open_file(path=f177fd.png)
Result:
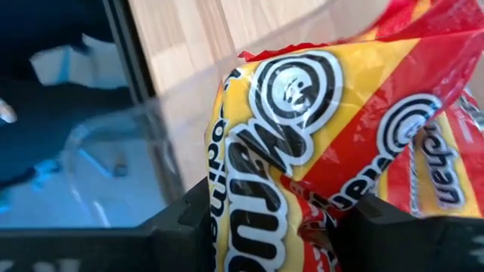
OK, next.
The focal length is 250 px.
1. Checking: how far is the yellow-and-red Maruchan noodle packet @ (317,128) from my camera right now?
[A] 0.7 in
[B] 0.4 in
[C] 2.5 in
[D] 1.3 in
C
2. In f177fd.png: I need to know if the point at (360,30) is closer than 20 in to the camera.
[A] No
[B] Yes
B
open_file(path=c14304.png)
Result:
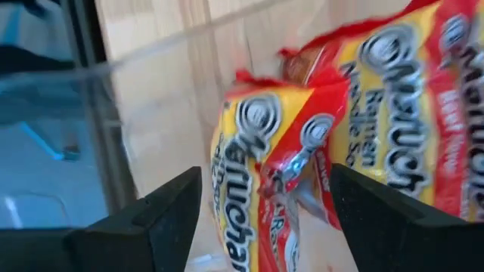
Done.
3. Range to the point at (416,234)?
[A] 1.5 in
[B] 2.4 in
B
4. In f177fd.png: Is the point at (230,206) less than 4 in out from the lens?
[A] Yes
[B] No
A
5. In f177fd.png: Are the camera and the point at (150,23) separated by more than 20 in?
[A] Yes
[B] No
B
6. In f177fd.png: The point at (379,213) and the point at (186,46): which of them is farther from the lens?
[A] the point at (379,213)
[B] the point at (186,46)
B
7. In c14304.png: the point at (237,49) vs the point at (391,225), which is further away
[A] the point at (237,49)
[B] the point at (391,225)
A
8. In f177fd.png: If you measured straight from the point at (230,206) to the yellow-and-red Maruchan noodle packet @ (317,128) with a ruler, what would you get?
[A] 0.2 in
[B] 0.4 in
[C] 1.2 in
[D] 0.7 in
C
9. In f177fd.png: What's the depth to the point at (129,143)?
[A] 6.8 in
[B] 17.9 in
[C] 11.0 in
C
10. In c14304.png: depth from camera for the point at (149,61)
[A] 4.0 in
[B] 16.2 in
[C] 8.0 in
C
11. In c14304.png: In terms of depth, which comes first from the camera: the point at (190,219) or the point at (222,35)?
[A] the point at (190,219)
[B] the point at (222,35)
A
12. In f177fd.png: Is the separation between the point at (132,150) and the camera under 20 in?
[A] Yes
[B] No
A
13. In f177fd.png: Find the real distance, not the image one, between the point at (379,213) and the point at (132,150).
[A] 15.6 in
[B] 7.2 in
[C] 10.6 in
C
